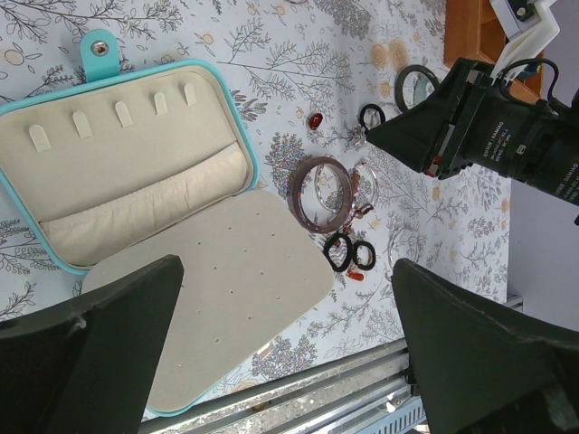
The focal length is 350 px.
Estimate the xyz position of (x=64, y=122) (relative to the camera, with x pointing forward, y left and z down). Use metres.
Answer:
(0.213, 0.139, -0.061)

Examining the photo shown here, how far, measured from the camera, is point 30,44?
0.214 m

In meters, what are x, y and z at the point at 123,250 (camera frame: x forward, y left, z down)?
(0.226, 0.108, 0.018)

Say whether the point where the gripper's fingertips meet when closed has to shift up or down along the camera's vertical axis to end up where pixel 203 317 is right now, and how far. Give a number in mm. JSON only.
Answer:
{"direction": "down", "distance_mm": 42}

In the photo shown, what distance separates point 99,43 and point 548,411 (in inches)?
9.97

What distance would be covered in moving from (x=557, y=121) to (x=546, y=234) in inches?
21.75

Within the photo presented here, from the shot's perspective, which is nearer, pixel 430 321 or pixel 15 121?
pixel 430 321

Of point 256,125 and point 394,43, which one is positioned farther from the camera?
point 394,43

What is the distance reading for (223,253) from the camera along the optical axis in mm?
248

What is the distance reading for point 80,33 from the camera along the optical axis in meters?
0.230

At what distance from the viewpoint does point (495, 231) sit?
0.641 metres

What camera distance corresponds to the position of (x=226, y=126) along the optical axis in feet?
0.894

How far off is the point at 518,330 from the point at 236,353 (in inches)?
6.91

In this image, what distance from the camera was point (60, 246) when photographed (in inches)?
8.09

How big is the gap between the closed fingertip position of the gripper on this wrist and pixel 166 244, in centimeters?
12.0

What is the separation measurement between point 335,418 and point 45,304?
316 mm

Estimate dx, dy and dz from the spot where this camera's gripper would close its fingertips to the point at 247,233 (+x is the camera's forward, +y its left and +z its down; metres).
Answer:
(0.112, 0.029, -0.010)

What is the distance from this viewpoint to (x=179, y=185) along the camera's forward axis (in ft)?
0.832

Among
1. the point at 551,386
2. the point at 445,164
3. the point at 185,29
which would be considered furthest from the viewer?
the point at 445,164

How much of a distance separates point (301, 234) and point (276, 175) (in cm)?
8.0

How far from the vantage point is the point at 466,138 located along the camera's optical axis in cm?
29.4

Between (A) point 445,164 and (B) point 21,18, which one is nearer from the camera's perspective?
(B) point 21,18

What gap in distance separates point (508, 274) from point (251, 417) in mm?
668

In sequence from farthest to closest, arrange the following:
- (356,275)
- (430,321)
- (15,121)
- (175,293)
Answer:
(356,275), (15,121), (175,293), (430,321)

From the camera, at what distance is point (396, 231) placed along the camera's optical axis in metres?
0.452

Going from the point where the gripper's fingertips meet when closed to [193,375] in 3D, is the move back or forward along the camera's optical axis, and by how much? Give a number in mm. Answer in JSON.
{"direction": "forward", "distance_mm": 56}

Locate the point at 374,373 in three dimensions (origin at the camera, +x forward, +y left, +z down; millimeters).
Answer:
(435, -104, 189)
